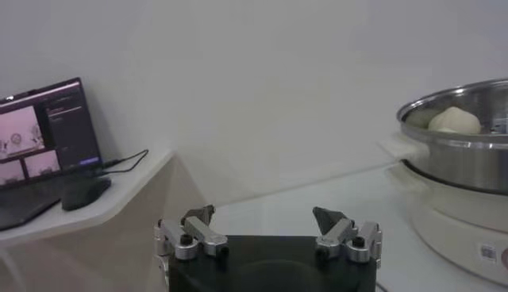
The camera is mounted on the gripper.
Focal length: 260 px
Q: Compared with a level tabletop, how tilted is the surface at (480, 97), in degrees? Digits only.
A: 76
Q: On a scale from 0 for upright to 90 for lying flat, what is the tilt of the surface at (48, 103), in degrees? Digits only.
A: 14
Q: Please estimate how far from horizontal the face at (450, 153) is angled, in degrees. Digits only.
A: 87
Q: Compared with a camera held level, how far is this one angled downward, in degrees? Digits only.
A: 18
